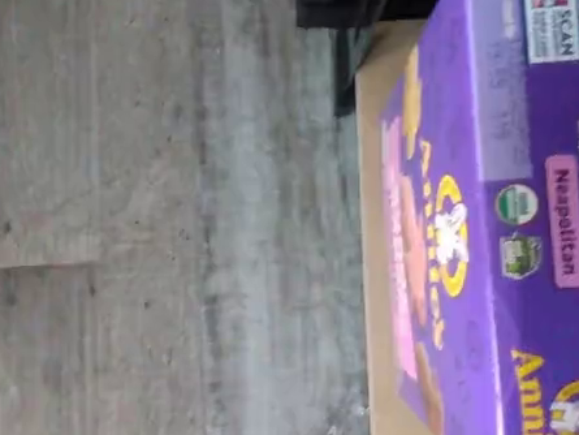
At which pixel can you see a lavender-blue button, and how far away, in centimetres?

The camera can't see the lavender-blue button from here.

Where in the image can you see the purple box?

(536, 219)

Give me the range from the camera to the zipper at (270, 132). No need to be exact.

The camera can't see the zipper from here.

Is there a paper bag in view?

nope

